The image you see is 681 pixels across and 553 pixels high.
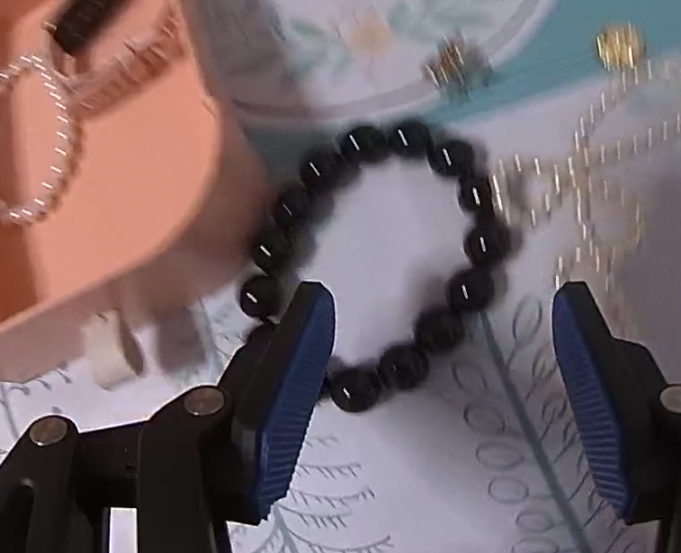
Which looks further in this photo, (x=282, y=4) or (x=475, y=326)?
(x=282, y=4)

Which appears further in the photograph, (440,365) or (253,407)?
(440,365)

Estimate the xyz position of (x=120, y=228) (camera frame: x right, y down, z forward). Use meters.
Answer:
(-0.084, -0.014, 0.201)

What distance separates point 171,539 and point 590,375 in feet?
0.235

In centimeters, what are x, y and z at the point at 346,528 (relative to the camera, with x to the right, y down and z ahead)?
(-0.1, 8.3, 16.9)

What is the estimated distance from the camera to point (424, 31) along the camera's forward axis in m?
0.195

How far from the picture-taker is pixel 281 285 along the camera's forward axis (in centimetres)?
18.3

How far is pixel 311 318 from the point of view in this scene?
0.372ft

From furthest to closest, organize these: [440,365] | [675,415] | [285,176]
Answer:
[285,176] → [440,365] → [675,415]

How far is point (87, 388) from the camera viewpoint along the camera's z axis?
0.193m

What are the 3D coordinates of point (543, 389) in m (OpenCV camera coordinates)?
(0.062, 0.038, 0.165)

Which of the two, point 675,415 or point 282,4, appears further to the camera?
point 282,4

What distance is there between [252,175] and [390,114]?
2.18 inches

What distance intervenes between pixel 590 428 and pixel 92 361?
14.0 cm

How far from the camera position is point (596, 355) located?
9.1cm

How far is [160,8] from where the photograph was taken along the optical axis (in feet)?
0.712

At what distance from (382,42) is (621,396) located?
16.3 cm

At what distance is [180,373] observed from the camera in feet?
0.615

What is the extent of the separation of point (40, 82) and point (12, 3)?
0.051 metres

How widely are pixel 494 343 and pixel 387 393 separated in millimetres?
37

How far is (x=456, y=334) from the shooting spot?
0.545 feet

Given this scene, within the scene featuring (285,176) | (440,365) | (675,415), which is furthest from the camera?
(285,176)

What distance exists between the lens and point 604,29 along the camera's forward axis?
18.1 centimetres
